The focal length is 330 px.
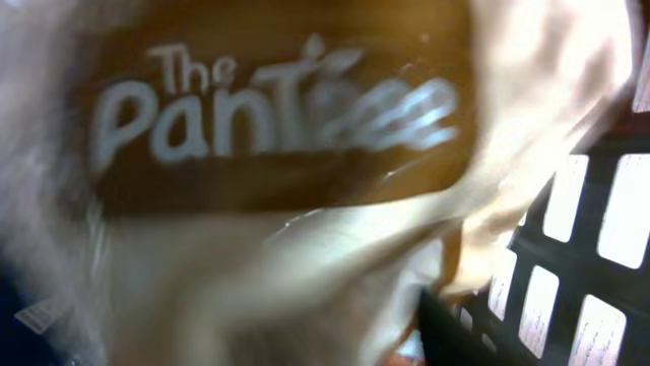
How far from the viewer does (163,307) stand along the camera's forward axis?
10.2cm

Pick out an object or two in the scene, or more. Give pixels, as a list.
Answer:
- blurred brown-and-cream packet (274, 132)
